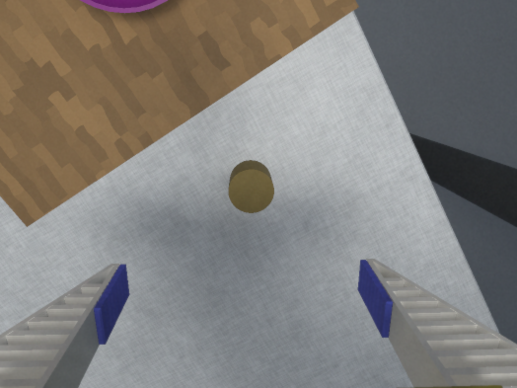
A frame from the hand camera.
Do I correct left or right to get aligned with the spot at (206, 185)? Left
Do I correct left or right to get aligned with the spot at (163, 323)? Left
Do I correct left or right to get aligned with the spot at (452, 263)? Right
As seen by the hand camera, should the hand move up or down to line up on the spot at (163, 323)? Down
